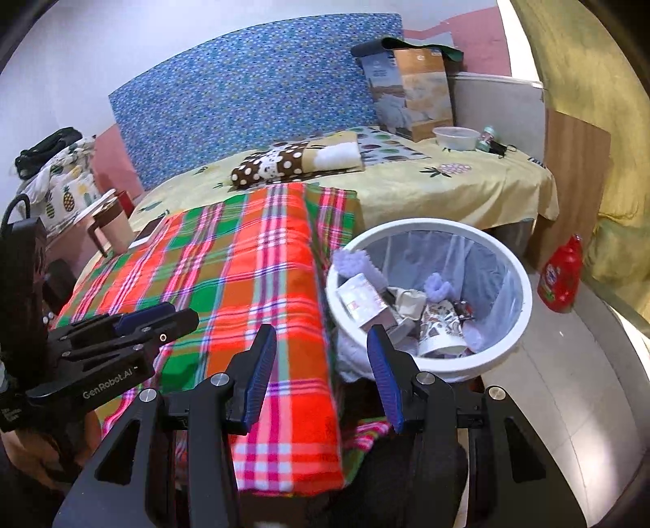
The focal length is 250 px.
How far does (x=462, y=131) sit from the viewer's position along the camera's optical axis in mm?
926

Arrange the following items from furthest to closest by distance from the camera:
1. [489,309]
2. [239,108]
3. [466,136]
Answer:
[239,108] → [466,136] → [489,309]

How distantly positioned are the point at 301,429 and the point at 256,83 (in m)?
1.58

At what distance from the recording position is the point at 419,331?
11.76 inches

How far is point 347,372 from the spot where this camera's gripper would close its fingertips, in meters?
0.13

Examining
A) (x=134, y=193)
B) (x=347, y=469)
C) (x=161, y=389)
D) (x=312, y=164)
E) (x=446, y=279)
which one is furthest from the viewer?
(x=134, y=193)

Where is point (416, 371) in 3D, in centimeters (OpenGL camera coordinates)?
(3.6, -3.7, -8.2)

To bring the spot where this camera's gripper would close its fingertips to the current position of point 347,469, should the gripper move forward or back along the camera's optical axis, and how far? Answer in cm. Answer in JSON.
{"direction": "forward", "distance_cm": 3.0}

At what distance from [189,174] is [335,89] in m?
1.01

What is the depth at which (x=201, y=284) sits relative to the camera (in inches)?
12.52

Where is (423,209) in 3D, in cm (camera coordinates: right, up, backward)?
(29.2, 16.7, -63.3)

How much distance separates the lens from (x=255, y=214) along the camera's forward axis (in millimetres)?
441

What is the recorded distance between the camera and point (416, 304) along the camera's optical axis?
30.1 centimetres

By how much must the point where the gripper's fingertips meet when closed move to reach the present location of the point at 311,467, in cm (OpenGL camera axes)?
(-0.6, -10.1, -0.6)

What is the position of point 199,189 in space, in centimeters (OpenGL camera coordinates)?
(-55.1, 37.9, -102.9)

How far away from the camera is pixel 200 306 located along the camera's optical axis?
11.29 inches

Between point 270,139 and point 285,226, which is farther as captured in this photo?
point 270,139

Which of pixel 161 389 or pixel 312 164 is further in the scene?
pixel 312 164

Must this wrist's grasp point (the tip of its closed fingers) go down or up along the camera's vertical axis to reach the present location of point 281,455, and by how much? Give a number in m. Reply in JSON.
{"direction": "down", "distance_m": 0.094}

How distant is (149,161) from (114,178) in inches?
12.75

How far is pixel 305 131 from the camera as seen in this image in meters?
1.35

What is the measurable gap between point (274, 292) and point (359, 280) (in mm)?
98

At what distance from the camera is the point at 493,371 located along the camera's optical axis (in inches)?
22.60

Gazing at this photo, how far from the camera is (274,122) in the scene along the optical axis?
129.2 centimetres

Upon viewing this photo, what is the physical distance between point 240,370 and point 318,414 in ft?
0.40

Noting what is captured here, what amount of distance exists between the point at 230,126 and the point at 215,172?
35.0 centimetres

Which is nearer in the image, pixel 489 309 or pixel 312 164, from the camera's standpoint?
pixel 489 309
